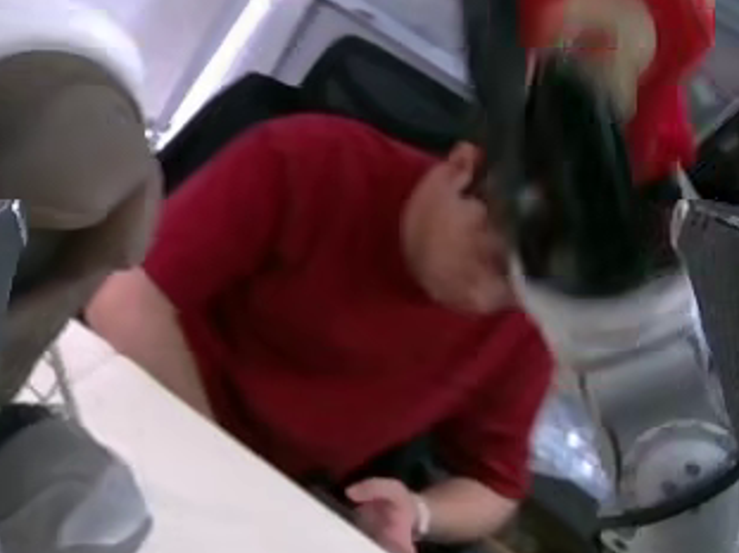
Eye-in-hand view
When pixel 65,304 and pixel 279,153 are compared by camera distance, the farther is pixel 279,153.
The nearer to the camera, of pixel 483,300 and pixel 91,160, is pixel 91,160.
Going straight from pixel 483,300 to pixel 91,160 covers 74.1 centimeters.
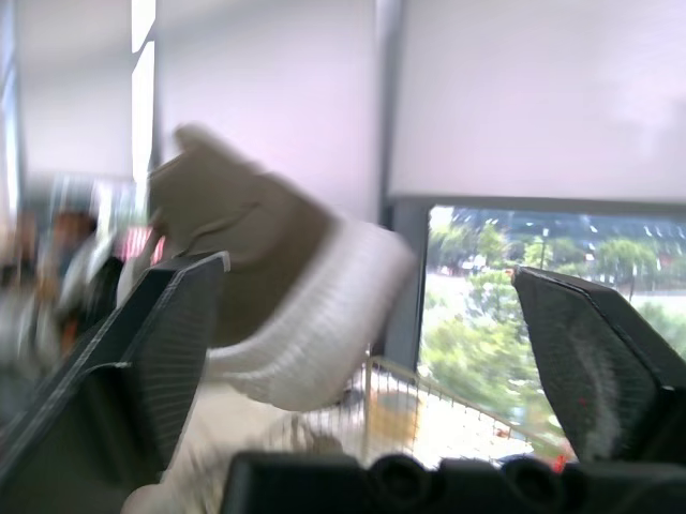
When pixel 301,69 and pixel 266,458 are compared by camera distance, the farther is pixel 301,69.
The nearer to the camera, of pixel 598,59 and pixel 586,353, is pixel 586,353.
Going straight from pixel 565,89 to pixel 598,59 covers 6.6 centimeters.
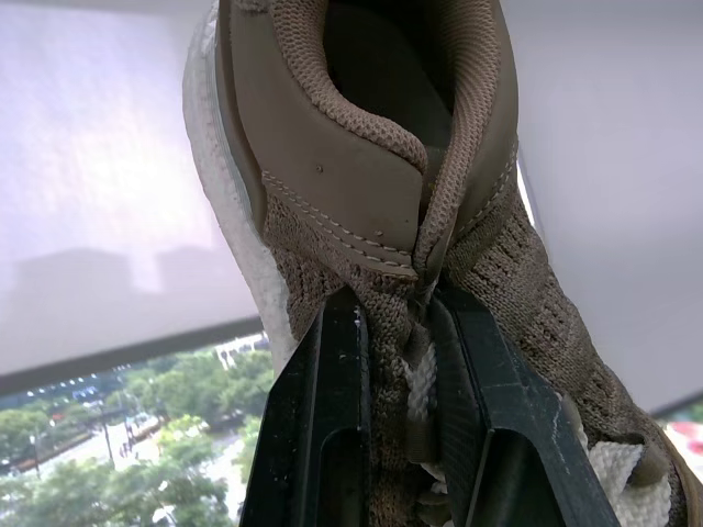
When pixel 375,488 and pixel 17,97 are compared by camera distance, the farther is pixel 17,97.
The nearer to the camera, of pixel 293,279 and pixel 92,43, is pixel 293,279.
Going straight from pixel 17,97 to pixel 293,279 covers 72.1 centimeters.
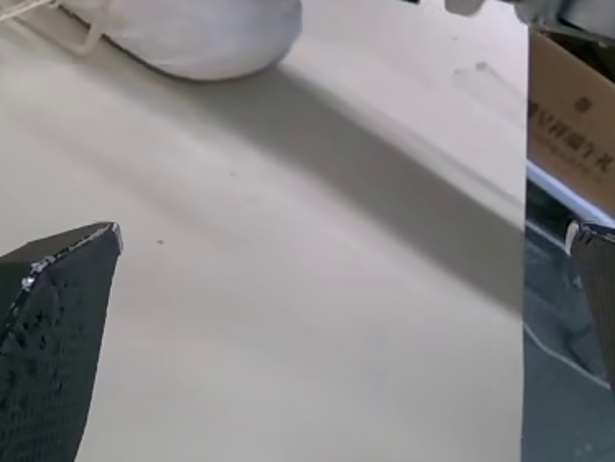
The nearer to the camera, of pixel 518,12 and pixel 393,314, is pixel 393,314.
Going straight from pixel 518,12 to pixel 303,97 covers 9.0 centimeters.
